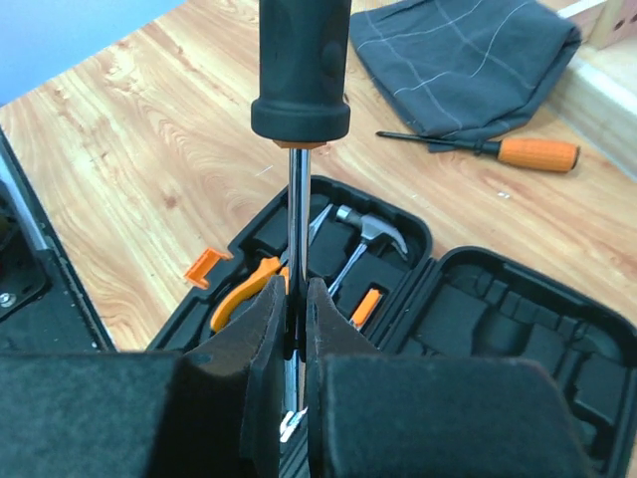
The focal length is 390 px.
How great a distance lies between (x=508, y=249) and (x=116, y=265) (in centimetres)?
36.4

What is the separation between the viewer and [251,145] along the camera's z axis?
43.4 cm

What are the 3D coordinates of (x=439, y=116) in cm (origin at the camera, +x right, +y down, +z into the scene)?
(12.3, -11.9, 38.2)

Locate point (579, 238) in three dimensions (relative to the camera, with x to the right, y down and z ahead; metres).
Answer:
(0.223, 0.002, 0.323)

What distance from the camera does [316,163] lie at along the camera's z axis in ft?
1.336

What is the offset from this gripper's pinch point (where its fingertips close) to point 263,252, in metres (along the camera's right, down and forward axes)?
(-0.039, -0.006, 0.187)

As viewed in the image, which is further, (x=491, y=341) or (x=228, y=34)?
(x=228, y=34)

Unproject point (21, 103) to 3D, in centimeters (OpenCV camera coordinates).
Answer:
(-42.1, -19.0, 54.7)

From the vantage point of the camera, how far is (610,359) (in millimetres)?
255

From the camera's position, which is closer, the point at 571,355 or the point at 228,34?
the point at 571,355

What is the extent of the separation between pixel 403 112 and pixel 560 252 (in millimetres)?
197

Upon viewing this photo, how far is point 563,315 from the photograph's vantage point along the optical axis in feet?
0.925

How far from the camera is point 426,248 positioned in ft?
0.991

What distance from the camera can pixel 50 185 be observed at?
45.3 centimetres

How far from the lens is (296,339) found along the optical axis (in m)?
0.124

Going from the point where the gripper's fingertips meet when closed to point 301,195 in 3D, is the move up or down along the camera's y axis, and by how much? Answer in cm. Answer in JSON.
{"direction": "up", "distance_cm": 3.1}

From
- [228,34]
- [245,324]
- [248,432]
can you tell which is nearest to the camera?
[248,432]

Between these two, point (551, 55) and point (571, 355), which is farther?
point (551, 55)

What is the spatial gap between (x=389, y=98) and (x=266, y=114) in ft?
1.184

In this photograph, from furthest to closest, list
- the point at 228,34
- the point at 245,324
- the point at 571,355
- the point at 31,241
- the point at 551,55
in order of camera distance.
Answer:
the point at 228,34, the point at 31,241, the point at 551,55, the point at 571,355, the point at 245,324

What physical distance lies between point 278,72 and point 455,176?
32.1 centimetres

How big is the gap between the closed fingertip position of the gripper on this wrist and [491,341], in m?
0.196

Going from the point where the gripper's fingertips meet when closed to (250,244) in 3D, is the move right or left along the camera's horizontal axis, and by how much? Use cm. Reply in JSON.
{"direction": "left", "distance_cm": 5.0}

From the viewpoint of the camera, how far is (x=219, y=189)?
41.0 centimetres

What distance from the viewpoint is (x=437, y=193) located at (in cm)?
36.6

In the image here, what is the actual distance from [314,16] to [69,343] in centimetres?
37.3

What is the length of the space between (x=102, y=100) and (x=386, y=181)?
16.07 inches
